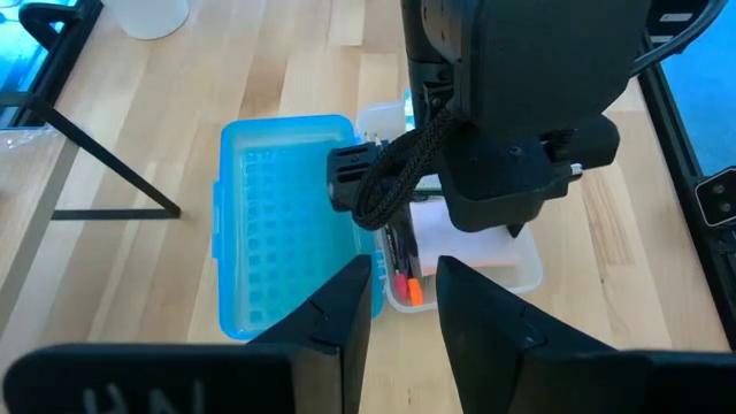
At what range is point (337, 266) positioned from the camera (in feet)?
1.153

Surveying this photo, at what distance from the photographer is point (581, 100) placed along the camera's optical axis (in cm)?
11.2

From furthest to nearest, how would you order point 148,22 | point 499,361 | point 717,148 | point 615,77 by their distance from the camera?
point 148,22 → point 717,148 → point 615,77 → point 499,361

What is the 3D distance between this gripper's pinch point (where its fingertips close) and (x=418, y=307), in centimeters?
22.9

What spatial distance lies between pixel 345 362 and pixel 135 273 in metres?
0.378

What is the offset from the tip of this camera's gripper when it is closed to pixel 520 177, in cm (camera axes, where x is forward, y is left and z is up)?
(6.7, -6.1, 3.5)

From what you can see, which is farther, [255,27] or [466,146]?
[255,27]

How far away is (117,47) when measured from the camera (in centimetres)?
50.3

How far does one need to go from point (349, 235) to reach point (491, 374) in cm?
30.0

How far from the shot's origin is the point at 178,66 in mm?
483

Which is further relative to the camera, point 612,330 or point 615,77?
point 612,330

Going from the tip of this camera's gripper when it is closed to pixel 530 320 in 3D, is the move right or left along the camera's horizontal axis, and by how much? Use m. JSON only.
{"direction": "right", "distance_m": 0.019}

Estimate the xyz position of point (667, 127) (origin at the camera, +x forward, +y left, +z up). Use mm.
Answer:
(396, -319, 90)

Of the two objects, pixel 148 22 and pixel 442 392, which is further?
pixel 148 22

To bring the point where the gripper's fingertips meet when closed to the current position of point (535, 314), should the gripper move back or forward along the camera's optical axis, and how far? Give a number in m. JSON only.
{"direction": "back", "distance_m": 0.040}

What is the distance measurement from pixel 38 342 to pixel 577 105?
1.508 ft

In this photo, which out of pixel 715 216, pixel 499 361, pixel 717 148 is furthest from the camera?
pixel 717 148

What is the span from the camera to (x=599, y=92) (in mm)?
110

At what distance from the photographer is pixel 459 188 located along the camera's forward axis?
0.581ft

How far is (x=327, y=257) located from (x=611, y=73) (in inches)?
11.22

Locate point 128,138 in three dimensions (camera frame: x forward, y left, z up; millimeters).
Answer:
(435, 287, 85)

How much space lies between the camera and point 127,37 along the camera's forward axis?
1.676 ft

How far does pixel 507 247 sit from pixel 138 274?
35.8 cm

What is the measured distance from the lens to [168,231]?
38.2 cm

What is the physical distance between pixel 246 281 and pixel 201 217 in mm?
98

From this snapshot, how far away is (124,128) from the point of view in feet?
1.452

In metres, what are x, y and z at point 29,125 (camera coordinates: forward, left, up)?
(0.438, 0.407, 0.101)
